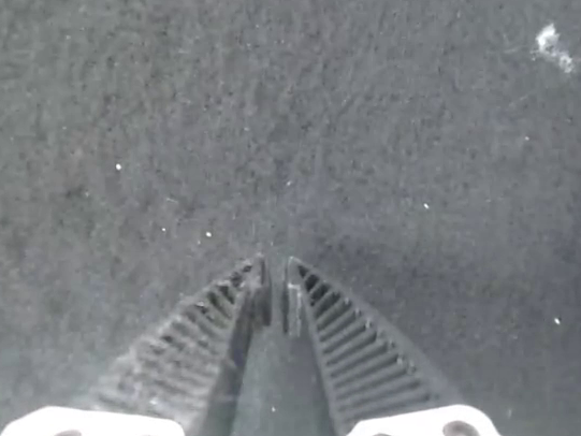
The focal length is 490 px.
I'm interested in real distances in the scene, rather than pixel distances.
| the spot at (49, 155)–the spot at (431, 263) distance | 4.4 inches |
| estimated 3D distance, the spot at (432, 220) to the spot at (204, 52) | 3.1 inches |
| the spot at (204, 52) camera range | 5.5 inches |
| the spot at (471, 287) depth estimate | 5.1 inches |
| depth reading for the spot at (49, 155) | 5.6 inches |
